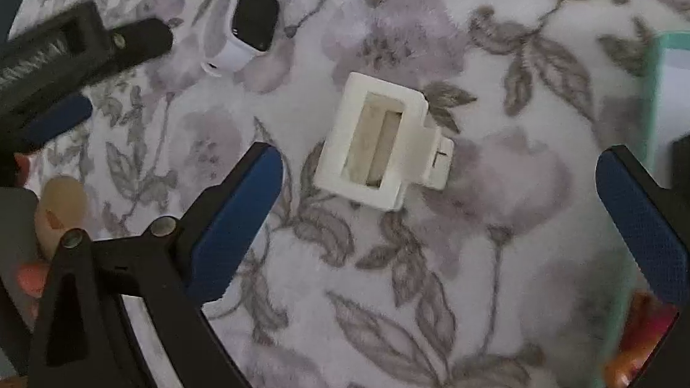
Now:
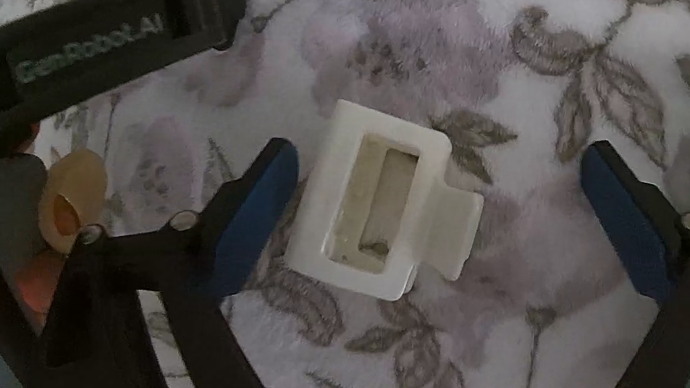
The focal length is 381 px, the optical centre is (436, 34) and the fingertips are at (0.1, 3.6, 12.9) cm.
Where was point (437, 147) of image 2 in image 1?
[417, 102]
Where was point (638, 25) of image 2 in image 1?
[566, 15]
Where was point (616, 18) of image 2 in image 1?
[547, 11]
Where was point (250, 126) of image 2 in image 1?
[286, 105]
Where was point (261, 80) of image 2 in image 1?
[294, 71]
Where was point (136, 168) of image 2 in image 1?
[191, 147]
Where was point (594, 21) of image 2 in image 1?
[529, 13]
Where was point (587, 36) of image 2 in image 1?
[523, 25]
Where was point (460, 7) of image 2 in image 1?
[433, 10]
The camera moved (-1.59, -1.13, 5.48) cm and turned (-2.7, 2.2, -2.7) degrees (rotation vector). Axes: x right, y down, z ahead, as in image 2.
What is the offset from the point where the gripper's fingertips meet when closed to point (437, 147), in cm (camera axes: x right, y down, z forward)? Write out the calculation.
In image 1: (417, 102)
Lens distortion: small
Corrected for the turn = (417, 102) rotated by (2.7, -2.2, 2.7) degrees = (400, 82)
Shift in y = 82 - 147 = -65 px
Pixels from centre = 82 - 34 = 48 px
Depth = (focal length · move down - pixels from centre · move ahead) / shift = (381 · (-1.13) - 48 · 5.48) / (-65) = (-430.53 - 263.04) / (-65) = -693.57 / (-65) = 10.7 cm
Right of the camera = (x - centre x) · depth / focal length = (437 - 436) · 10.7 / 381 = 0.0 cm
Down from the camera = (y - centre y) · depth / focal length = (147 - 34) · 10.7 / 381 = 3.2 cm
Offset = (right, down, depth) - fingertips = (0.0, 3.2, 10.7) - (0.1, 3.6, 12.9) = (-0.1, -0.4, -2.2) cm
If I closed now, would that point be between the fingertips? yes
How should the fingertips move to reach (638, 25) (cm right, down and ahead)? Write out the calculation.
In image 1: (566, 15)
Lens distortion: too large to triangulate
Depth ≈ 12.1 cm
Right of the camera ≈ 7.1 cm
Down from the camera ≈ -0.3 cm
Offset = (right, down, depth) - fingertips = (7.1, -0.3, 12.1) - (0.1, 3.6, 12.9) = (7.0, -3.9, -0.8) cm
If I closed now, would that point be between the fingertips? no
